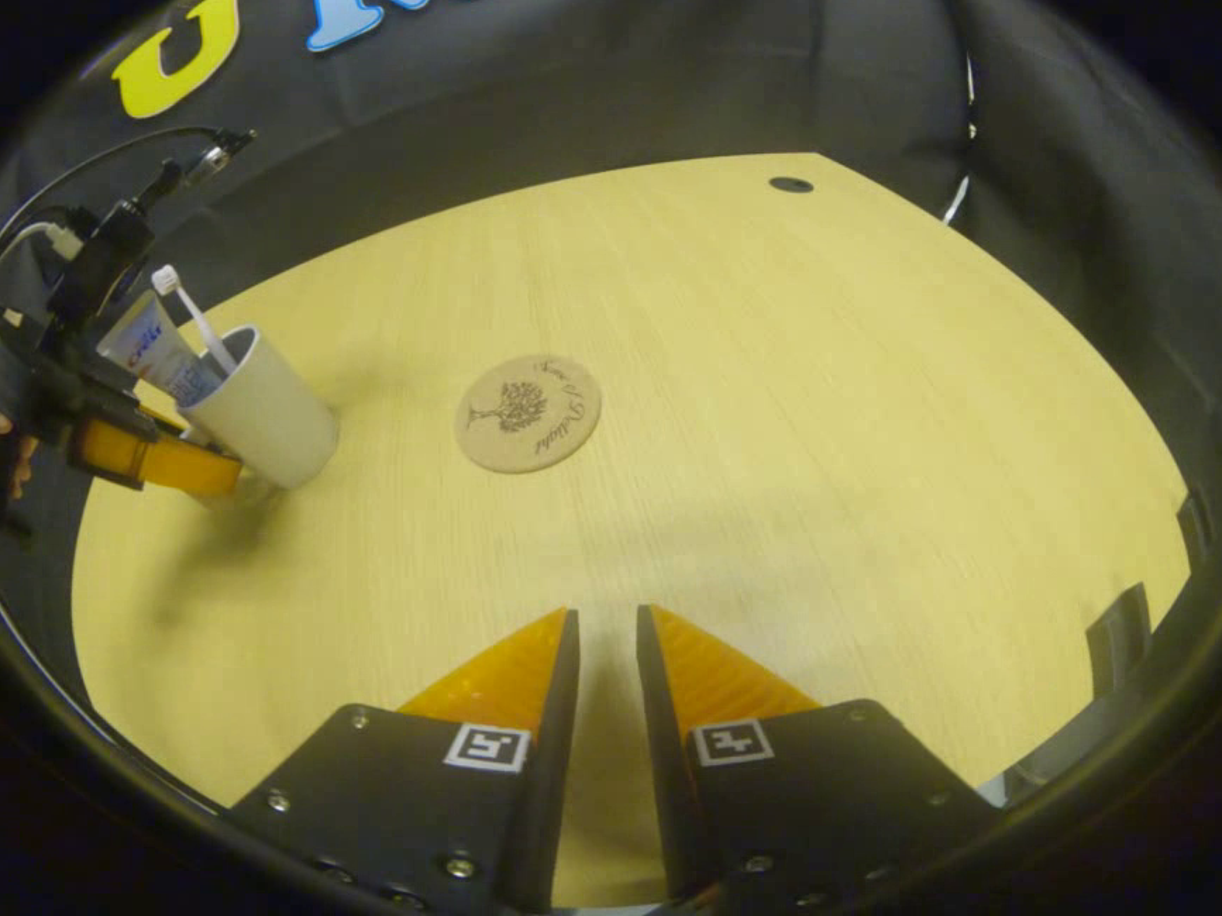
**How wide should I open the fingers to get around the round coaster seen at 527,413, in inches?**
About 3.6 inches

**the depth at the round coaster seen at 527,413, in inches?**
About 10.8 inches

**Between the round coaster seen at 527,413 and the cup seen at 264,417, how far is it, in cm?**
About 16.5 centimetres

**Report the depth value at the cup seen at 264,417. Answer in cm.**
About 22.3 centimetres

